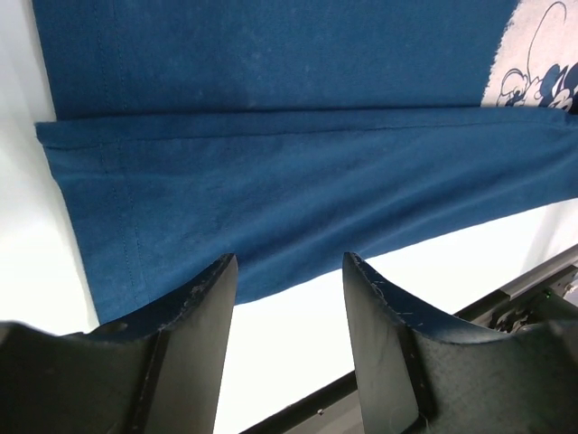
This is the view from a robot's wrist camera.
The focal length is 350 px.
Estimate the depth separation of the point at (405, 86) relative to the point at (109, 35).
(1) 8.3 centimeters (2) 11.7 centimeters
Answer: 1
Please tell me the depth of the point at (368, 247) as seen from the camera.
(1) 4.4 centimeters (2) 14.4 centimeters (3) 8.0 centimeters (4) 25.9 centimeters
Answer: 4
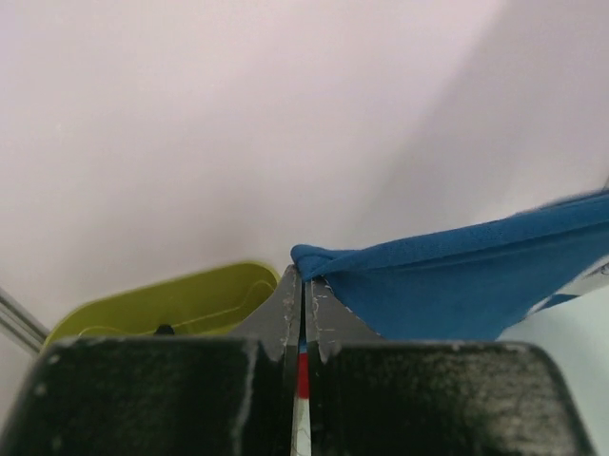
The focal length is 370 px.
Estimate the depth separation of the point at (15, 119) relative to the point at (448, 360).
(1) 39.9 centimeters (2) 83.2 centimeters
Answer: 1
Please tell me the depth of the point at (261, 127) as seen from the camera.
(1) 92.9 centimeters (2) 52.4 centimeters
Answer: 2
